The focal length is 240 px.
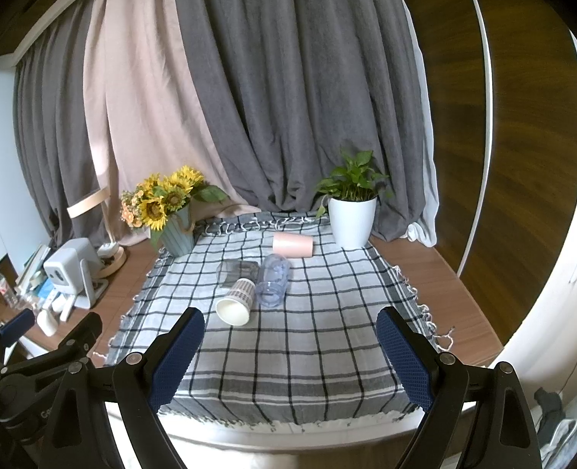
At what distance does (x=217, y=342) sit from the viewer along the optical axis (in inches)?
16.97

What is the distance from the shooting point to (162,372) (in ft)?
0.211

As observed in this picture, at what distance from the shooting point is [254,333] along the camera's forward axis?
0.447 m

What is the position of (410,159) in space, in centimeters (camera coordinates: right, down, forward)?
(34.2, -21.3, 57.6)

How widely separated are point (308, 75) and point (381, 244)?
1.867 feet

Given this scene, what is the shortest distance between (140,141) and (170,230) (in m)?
0.351

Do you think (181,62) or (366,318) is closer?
(366,318)

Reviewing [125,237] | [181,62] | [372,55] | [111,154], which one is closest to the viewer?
[372,55]

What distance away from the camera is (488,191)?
379 millimetres

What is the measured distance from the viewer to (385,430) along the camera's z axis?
0.408 metres

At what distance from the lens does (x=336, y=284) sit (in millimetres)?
556

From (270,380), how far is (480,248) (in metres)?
0.545

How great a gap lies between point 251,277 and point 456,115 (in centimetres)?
67.4

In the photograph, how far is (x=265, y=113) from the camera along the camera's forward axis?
66.3 centimetres

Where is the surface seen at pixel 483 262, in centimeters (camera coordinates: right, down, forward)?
(46.2, 6.0, 41.3)

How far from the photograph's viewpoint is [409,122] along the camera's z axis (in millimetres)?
530

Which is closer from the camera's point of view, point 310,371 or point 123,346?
point 310,371

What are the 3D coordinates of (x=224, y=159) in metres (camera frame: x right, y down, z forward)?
(-0.227, -0.268, 0.792)

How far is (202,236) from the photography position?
32.82 inches

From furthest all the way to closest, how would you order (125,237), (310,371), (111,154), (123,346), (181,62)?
(125,237) → (111,154) → (181,62) → (123,346) → (310,371)

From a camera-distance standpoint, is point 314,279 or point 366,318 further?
point 314,279

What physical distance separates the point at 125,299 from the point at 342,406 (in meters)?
0.637

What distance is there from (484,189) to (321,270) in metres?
0.466
